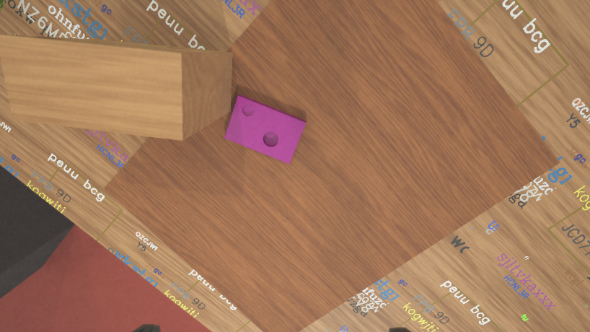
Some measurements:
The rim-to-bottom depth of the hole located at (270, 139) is 7 millimeters.
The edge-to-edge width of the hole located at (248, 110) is 13 millimeters.
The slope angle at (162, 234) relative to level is 1°.
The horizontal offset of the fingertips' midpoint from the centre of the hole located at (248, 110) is 78 millimeters.
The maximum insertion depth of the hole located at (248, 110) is 3 millimeters.
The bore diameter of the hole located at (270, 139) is 18 millimeters.
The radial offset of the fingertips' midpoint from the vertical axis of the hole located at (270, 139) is 48 millimeters.
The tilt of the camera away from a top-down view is 19°.
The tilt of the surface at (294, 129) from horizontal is 0°.
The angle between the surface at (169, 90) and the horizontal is 0°.
